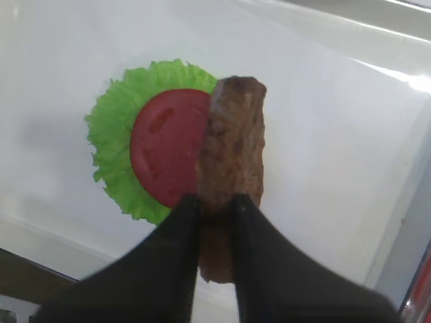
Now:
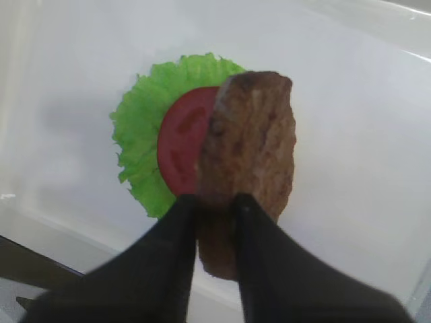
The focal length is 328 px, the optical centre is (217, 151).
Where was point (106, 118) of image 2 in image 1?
[80, 122]
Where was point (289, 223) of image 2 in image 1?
hidden
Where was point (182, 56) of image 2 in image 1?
[153, 62]
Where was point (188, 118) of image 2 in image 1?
[158, 118]
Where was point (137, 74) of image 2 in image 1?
[111, 79]
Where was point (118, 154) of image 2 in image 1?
[93, 154]
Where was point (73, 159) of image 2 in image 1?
[48, 161]
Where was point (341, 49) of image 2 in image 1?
[295, 56]
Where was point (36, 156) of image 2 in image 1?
[11, 159]
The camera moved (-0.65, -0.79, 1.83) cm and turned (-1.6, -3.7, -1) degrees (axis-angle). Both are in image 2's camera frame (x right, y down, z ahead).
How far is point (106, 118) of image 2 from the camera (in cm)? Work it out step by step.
In image 1: (80, 122)
Lens distortion: small
With the camera's turn undone = (80, 122) rotated by (1.6, 3.7, 1) degrees = (104, 111)
Shift in y = 111 - 118 = -7 px, too small to triangulate
Depth ≈ 25.0 cm
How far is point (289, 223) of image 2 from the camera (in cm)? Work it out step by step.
In image 1: hidden, so can't triangulate
Depth ≈ 23.1 cm
